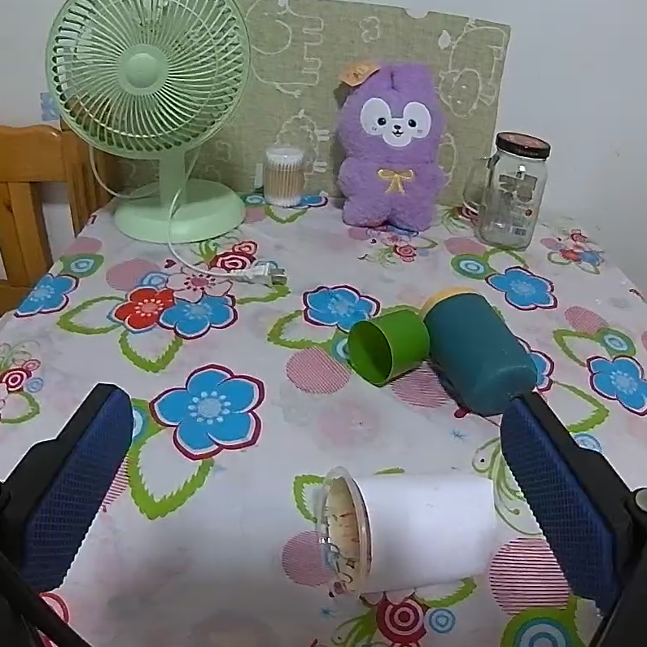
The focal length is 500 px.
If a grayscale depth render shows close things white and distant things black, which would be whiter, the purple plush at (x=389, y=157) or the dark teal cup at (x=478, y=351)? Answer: the dark teal cup
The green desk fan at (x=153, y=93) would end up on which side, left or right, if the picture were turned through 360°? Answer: left
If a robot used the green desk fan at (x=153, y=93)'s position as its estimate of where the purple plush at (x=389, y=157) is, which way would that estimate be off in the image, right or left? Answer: left
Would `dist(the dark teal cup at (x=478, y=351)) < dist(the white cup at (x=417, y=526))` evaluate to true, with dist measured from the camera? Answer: no
